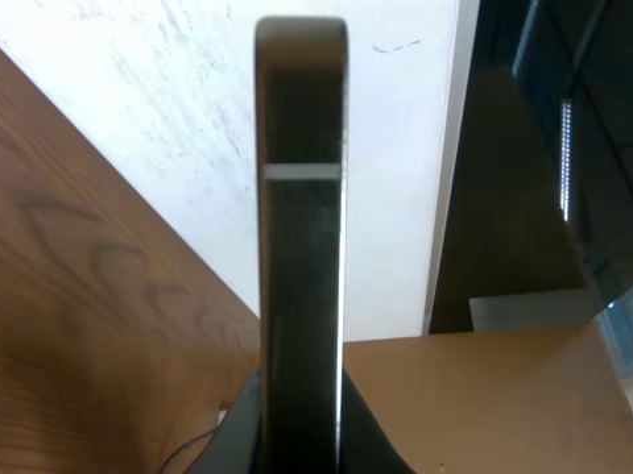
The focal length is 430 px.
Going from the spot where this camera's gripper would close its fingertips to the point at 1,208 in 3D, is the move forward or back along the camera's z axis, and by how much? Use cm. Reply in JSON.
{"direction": "forward", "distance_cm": 22.5}

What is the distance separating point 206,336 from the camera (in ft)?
2.196

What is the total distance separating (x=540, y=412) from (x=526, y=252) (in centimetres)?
37.0

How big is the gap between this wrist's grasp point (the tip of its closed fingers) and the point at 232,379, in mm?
723

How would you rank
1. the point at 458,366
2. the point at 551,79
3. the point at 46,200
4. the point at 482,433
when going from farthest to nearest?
the point at 458,366
the point at 482,433
the point at 551,79
the point at 46,200

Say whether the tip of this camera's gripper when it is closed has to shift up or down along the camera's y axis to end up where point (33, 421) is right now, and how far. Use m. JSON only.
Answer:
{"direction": "down", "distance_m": 0.110}

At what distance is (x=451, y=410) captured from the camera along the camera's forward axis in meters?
0.997

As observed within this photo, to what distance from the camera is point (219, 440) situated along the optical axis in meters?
0.063

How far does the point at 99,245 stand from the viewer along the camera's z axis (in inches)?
17.01

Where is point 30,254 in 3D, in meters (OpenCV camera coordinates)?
(-0.232, 0.014, 0.343)

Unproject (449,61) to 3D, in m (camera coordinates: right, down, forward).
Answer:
(0.111, -0.148, 0.360)

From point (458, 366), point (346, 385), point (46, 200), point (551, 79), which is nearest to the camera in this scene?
point (346, 385)

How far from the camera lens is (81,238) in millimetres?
406

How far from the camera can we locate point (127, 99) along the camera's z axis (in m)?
0.391

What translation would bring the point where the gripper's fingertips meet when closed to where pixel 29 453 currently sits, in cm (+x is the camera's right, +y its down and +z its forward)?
(-21.8, 13.2, 22.7)

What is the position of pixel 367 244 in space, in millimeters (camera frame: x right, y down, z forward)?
(77, 11, 658)

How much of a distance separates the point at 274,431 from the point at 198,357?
2.025 ft

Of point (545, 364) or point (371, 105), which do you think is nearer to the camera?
point (371, 105)

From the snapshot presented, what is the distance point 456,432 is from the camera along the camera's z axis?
0.970 metres

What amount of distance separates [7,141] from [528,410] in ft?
3.513

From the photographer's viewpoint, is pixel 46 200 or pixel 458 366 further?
pixel 458 366

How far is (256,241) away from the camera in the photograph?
648 millimetres

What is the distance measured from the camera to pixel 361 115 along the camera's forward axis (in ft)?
1.359

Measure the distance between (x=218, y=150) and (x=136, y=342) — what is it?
23.4 cm

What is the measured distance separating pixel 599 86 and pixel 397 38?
0.355m

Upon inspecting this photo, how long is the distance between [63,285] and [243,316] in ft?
1.665

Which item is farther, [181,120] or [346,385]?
[181,120]
